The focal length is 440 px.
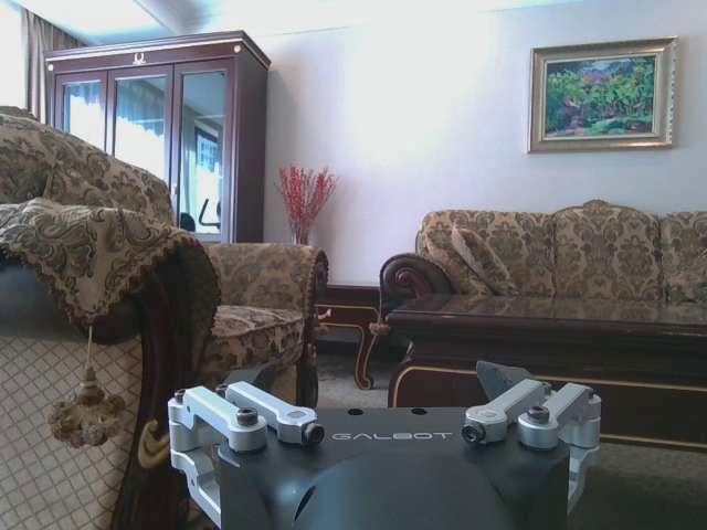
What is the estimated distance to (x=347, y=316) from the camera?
6.716 ft

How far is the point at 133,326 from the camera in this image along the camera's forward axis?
69.7 centimetres

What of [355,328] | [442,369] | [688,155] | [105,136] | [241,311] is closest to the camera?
[442,369]

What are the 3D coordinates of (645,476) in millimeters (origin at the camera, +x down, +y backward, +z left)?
(575, -1209, -816)

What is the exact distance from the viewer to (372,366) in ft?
7.830

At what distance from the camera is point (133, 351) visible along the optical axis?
2.347ft

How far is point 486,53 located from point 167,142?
2062 mm

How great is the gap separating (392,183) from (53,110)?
2388 mm

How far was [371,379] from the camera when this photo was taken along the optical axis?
204.4 cm

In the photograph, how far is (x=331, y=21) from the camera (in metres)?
2.898

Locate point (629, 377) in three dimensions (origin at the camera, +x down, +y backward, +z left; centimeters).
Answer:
(16.8, -68.7, -43.7)

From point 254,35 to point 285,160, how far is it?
0.932 m

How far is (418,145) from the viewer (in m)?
2.756

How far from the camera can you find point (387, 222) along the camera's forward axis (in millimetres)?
2794

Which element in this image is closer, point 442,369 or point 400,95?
point 442,369

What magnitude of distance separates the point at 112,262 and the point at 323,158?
2409mm

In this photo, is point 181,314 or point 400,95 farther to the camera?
point 400,95

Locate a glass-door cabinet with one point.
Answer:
[144, 134]
